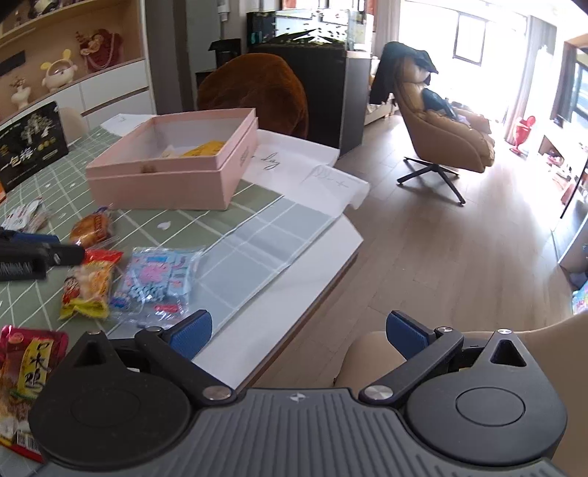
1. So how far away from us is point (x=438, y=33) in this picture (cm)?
about 290.0 centimetres
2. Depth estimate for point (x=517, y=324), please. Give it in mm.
about 1061 millimetres
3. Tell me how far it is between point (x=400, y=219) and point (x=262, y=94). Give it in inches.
about 44.4 inches
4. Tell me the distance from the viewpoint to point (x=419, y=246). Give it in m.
about 1.461 metres
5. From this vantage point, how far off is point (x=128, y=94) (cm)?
about 116.0 centimetres
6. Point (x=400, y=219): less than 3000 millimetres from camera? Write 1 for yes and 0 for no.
1
